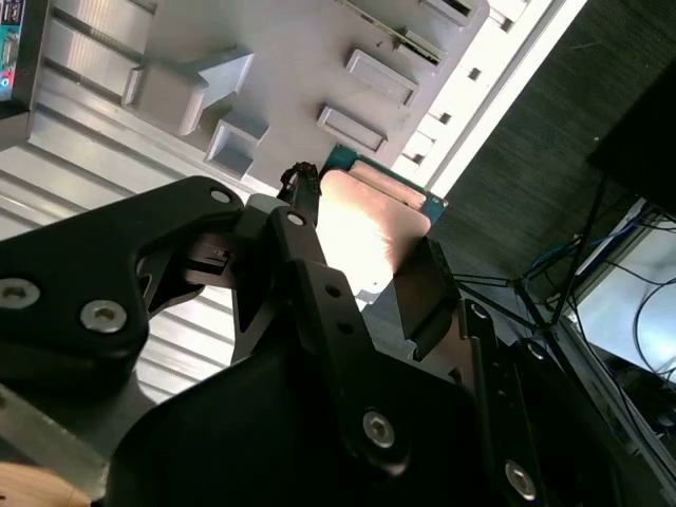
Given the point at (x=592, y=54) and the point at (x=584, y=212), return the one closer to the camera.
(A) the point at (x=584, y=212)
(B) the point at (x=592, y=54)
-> (B) the point at (x=592, y=54)
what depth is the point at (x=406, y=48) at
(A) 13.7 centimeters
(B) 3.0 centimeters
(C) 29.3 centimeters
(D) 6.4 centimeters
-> (C) 29.3 centimeters
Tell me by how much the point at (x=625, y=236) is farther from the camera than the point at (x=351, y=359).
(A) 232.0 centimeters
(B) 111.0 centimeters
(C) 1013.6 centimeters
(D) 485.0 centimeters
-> (B) 111.0 centimeters
